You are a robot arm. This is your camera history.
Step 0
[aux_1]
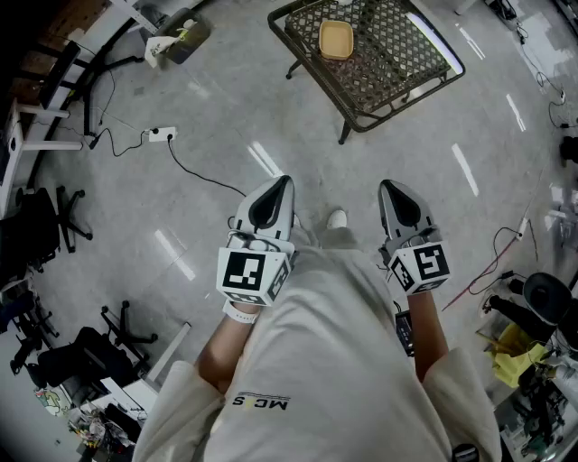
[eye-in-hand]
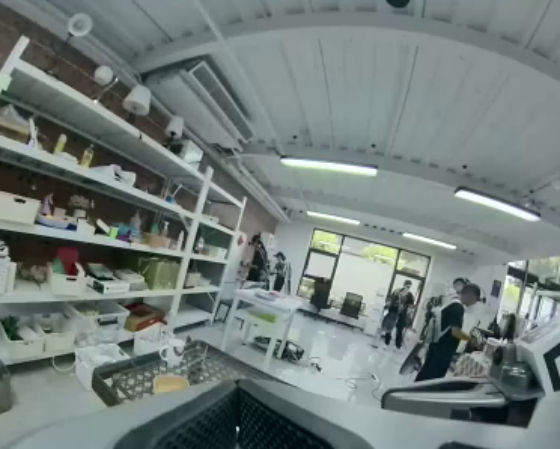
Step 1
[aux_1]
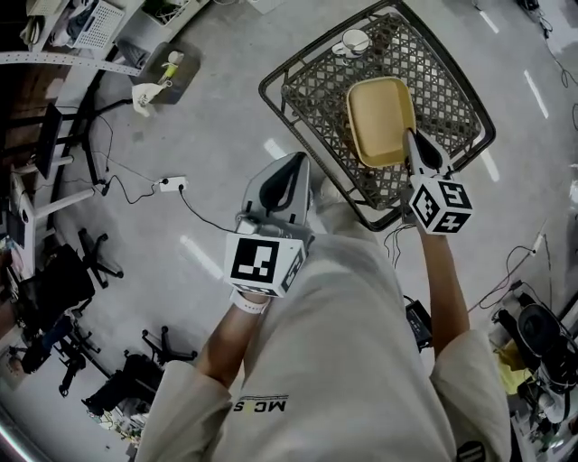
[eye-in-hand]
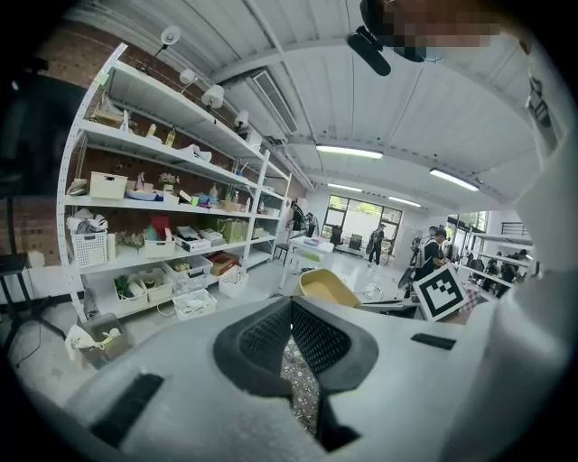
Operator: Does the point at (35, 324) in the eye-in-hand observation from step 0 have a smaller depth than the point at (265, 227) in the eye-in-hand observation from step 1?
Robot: Yes
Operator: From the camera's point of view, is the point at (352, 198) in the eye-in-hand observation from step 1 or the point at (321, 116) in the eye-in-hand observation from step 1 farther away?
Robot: point at (352, 198) in the eye-in-hand observation from step 1
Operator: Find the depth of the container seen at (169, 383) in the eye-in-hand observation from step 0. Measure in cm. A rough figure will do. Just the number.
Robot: 58
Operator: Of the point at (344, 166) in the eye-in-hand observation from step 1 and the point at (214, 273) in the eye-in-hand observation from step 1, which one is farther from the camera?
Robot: point at (344, 166) in the eye-in-hand observation from step 1
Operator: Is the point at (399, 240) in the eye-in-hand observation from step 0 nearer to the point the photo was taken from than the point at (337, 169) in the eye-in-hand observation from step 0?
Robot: No
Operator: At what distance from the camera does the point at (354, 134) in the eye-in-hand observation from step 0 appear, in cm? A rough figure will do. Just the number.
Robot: 285
